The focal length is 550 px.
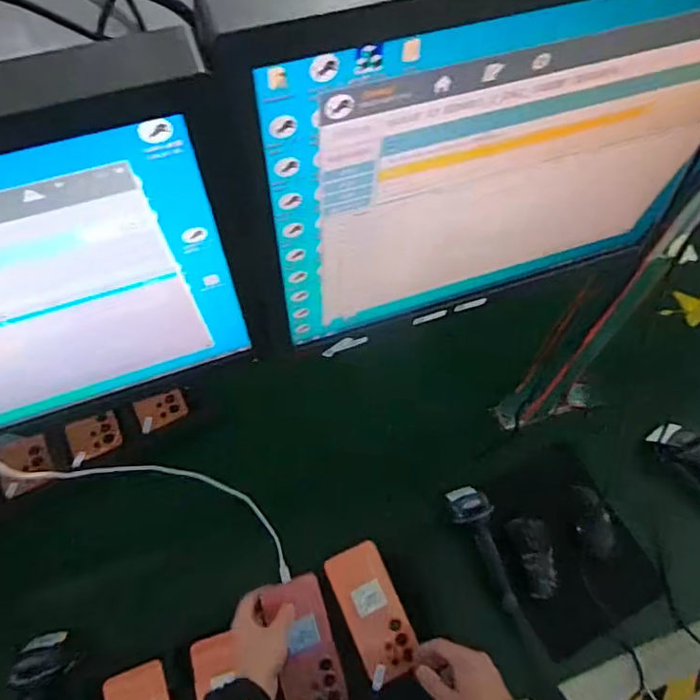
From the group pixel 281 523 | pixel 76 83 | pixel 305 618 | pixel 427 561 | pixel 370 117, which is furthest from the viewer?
pixel 281 523

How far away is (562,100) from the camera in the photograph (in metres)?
0.310

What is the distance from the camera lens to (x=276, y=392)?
904 millimetres

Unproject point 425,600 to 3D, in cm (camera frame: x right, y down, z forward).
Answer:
(10.4, 34.7, 76.0)

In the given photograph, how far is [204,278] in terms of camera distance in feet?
1.130

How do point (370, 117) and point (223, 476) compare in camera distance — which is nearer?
point (370, 117)

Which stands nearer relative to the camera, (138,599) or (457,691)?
(457,691)

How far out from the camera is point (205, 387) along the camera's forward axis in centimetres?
92.7

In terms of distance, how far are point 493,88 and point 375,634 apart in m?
0.679

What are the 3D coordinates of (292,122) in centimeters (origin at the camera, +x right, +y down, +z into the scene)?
(-2.6, -10.4, 25.5)

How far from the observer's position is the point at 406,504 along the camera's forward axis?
0.806 metres

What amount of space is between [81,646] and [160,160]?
2.378 feet

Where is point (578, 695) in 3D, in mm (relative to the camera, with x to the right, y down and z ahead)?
(529, 799, 1262)

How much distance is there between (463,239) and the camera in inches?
17.93

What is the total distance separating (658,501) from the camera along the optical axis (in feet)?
2.730

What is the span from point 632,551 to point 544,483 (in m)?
0.149

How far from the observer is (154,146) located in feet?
0.763

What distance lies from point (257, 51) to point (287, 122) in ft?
0.132

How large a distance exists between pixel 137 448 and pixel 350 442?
34.9 centimetres

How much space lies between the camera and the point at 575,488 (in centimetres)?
81.1

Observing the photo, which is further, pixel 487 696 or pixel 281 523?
pixel 281 523

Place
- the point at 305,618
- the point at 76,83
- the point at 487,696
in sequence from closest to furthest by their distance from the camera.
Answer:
1. the point at 76,83
2. the point at 487,696
3. the point at 305,618

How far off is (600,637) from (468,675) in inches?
9.84
